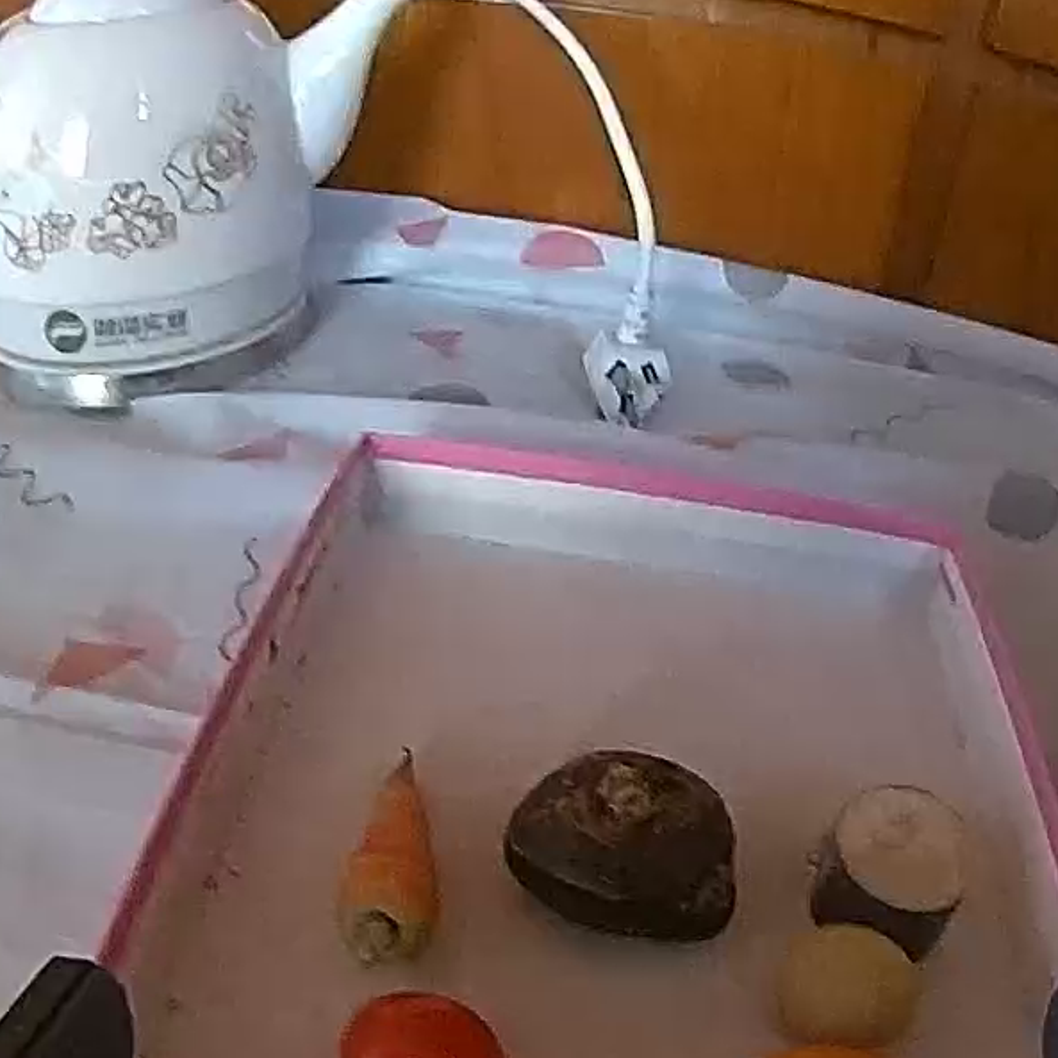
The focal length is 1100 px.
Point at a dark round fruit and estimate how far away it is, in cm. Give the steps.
Location: (623, 846)
Endpoints: (506, 827), (734, 859)
Size in the image = √((734 − 506)² + (859 − 827)²) = 230 px
True size ≈ 4.6 cm
Depth = focal length × true size / size in the image = 1100 × 4.6 / 230 = 22.0 cm
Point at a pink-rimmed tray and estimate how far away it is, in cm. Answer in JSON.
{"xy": [1005, 725], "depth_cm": 26.1}
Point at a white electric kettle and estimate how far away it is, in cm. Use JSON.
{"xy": [131, 184], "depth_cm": 33.5}
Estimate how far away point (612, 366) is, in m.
0.407
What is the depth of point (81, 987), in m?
0.092
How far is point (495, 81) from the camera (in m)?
0.468
